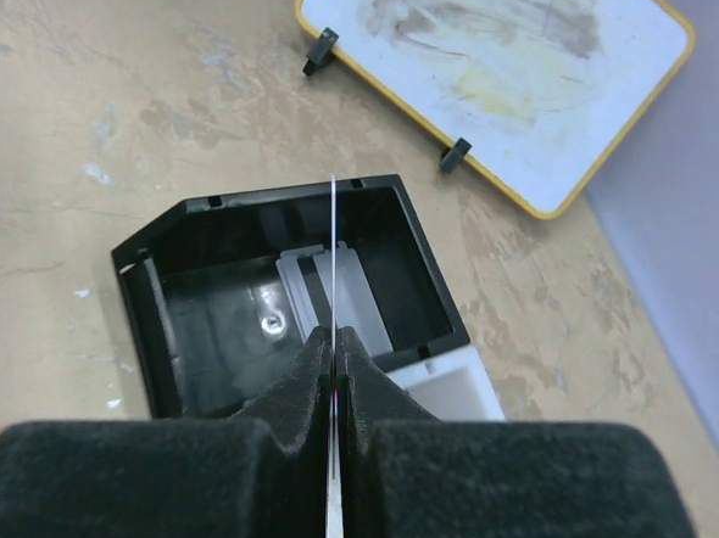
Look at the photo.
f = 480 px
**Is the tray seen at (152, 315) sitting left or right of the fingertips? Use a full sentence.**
In the photo, the tray seen at (152, 315) is found to the left of the gripper.

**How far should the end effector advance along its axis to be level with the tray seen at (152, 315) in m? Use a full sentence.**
The forward distance from the fingertips along the gripper's axis to the tray seen at (152, 315) is 0.071 m.

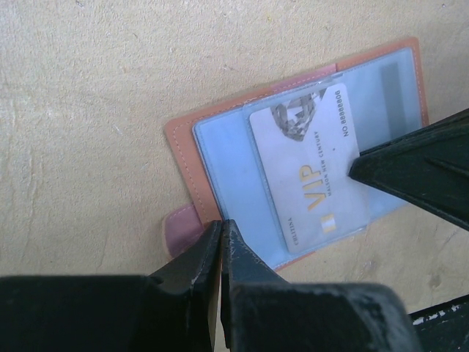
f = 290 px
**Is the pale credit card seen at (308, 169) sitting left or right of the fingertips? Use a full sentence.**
In the photo, the pale credit card seen at (308, 169) is found to the right of the gripper.

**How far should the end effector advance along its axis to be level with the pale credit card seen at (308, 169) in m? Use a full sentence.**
The forward distance from the fingertips along the gripper's axis to the pale credit card seen at (308, 169) is 0.029 m.

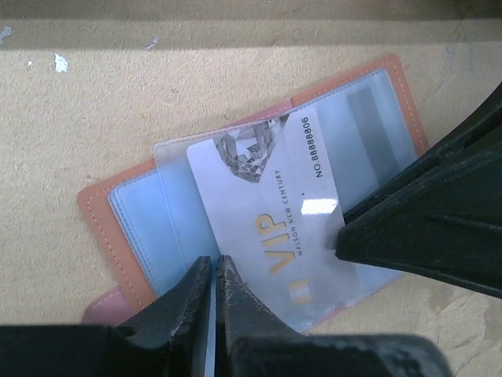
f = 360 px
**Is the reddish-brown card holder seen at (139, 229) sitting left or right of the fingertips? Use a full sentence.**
In the photo, the reddish-brown card holder seen at (139, 229) is found to the left of the gripper.

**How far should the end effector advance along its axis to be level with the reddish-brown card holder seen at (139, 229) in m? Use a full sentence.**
The forward distance from the fingertips along the gripper's axis to the reddish-brown card holder seen at (139, 229) is 0.012 m.

